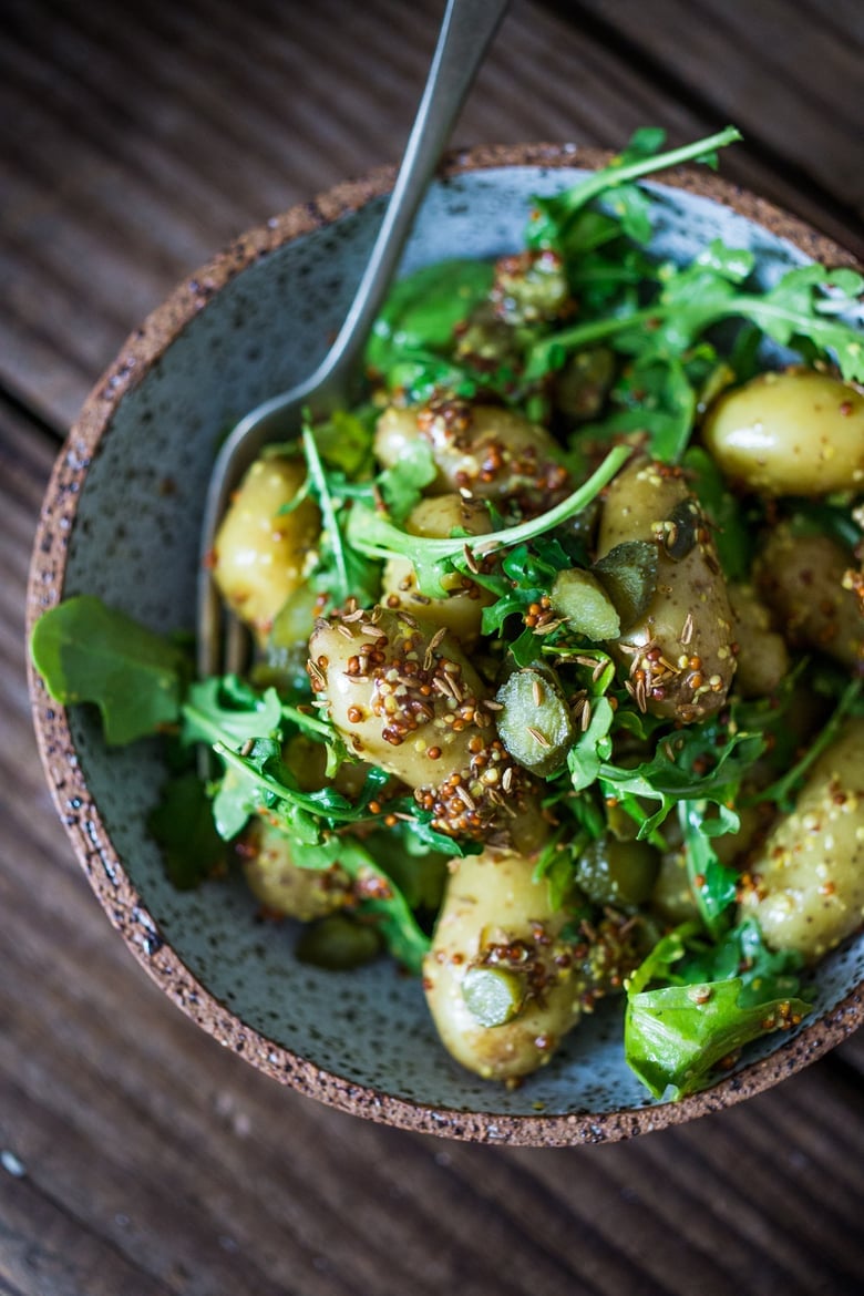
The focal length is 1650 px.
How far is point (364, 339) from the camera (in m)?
0.368
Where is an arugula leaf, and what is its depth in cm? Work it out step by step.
Location: (705, 1007)
Endpoints: (627, 1061), (788, 953)
Apparent span = √((788 - 627)² + (1061 - 953)²) = 194 px
True span ≈ 3.7 cm
Depth = focal length × true span / apparent span = 1650 × 3.7 / 194 = 31.5 cm
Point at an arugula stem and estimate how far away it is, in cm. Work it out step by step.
Location: (494, 542)
Endpoints: (361, 553), (628, 456)
Apparent span = √((628 - 361)² + (553 - 456)²) = 284 px
True span ≈ 5.3 cm
Depth = focal length × true span / apparent span = 1650 × 5.3 / 284 = 30.8 cm
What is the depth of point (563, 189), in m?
0.359
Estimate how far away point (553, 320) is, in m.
0.364
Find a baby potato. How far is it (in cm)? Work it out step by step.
Location: (680, 596)
Endpoints: (644, 459), (690, 721)
Apparent span = √((690 - 644)² + (721 - 459)²) = 266 px
True span ≈ 5.0 cm
Depth = focal length × true span / apparent span = 1650 × 5.0 / 266 = 31.0 cm
